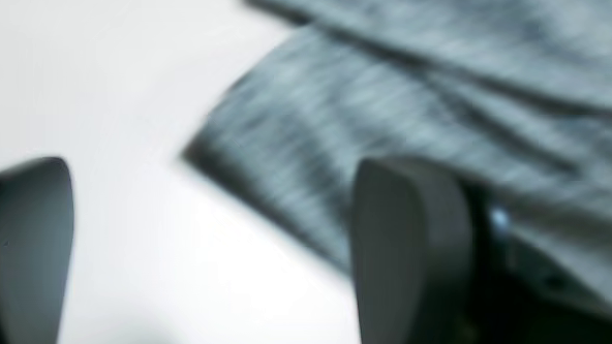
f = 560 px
- Estimate how far from the lens the spot at [74, 120] is. (Unit: inches) Number only.
= 6.6
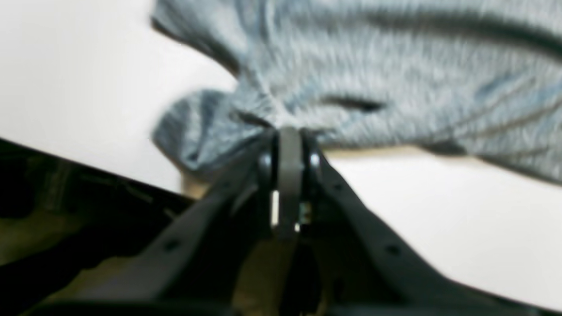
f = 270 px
- Estimate how far from the lens the spot at [290, 117] is. (Unit: inches) Number only.
= 5.8
